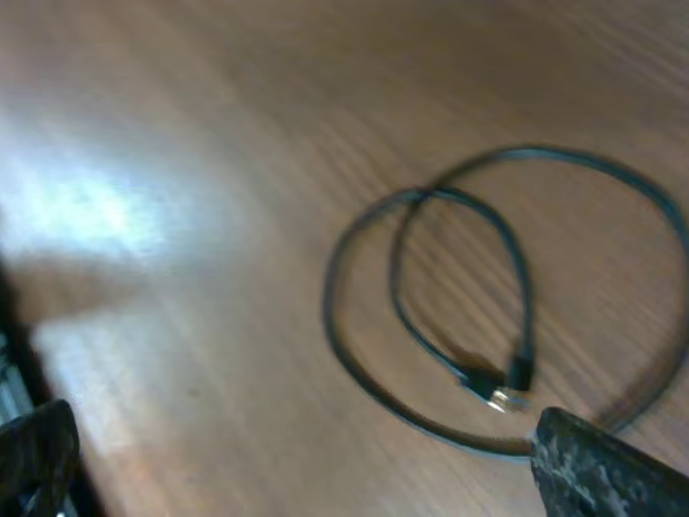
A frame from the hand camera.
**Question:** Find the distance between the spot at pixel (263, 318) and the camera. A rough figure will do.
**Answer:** It's about 13in away.

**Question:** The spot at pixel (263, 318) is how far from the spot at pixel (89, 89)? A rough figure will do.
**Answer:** Roughly 13in.

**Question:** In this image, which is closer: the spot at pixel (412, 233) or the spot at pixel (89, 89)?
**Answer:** The spot at pixel (412, 233) sits closer.

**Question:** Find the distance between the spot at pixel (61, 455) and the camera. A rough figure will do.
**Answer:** I'd say 3in.

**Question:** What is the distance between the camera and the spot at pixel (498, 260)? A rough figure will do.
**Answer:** Around 12in.

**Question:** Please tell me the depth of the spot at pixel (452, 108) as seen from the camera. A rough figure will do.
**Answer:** The spot at pixel (452, 108) sits about 13in away.

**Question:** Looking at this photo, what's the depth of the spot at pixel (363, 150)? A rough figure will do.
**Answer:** 13in, roughly.

